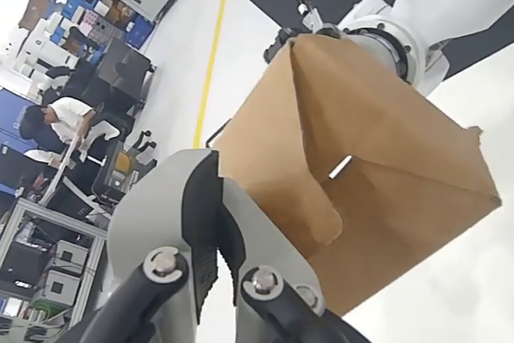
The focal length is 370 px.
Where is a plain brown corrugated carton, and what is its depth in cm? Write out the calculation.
Pixel: (414, 184)
Edges: (275, 58), (431, 254)
Size in the image = √((431 − 275)² + (254 − 58)²) = 251 px
Real size ≈ 8.5 cm
Distance = focal length × real size ÷ size in the image = 370 × 8.5 ÷ 251 = 12.5 cm
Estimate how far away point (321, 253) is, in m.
0.141
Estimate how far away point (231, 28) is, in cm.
337.8
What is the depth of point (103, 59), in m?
4.531
